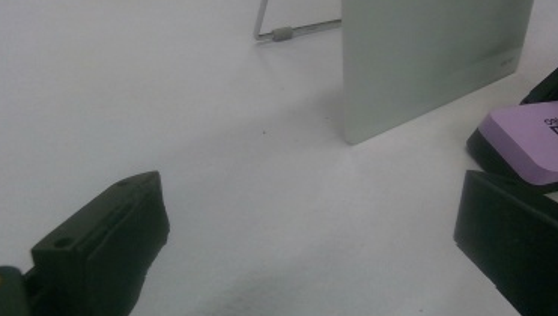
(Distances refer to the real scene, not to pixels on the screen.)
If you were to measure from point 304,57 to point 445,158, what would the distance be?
14.9cm

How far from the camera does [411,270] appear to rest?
0.154 metres

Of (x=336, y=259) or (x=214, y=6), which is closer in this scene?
(x=336, y=259)

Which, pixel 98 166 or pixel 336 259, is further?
pixel 98 166

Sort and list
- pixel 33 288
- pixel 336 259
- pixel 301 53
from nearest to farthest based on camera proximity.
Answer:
pixel 33 288
pixel 336 259
pixel 301 53

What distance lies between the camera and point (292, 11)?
0.372m

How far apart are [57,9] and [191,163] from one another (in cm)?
26.0

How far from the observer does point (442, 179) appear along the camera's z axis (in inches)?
7.80

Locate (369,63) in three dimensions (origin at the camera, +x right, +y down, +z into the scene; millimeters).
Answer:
(53, -56, 194)

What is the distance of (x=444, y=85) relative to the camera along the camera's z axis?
24.4 cm

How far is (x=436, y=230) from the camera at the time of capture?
0.171m

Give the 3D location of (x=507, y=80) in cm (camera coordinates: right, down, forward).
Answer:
(20.4, -6.9, 29.1)

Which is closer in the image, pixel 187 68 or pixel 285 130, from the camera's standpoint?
pixel 285 130

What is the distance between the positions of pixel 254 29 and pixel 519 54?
0.241 m

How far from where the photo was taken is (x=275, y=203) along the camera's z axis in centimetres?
17.6

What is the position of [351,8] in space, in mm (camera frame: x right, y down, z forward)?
(38, -79, 173)

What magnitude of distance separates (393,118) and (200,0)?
0.869ft

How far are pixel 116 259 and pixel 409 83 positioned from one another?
208mm

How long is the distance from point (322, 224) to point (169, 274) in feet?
0.255

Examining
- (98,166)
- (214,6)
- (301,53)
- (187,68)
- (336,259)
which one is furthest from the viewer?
(214,6)

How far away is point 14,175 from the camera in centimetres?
17.8

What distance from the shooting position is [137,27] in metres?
0.310

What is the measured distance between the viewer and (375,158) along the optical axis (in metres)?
0.206
